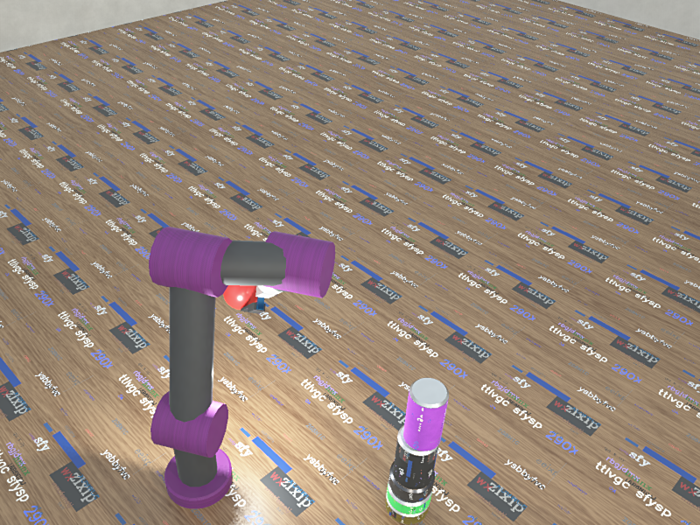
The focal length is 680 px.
<question>Tell me which of the spot at pixel (70,173) and the spot at pixel (161,491) is more distant from the lens.</question>
<answer>The spot at pixel (70,173).</answer>
<question>If I drew a straight line from the spot at pixel (189,461) to the spot at pixel (285,275), how long would it be (metres)?</question>
<answer>0.41 meters.</answer>
<question>I'd like the distance from the camera to the can at (425,414). Measure in metres.</question>
<answer>1.11 meters.</answer>
<question>What's the depth of the spot at pixel (235,387) in this frame (metres)?</question>
<answer>1.55 meters.</answer>
<question>In this picture, how far from the camera is the spot at pixel (285,275) (metres)?</question>
<answer>1.14 meters.</answer>
<question>Which is further into the scene, the spot at pixel (146,423) or the spot at pixel (189,461)?</question>
<answer>The spot at pixel (146,423).</answer>
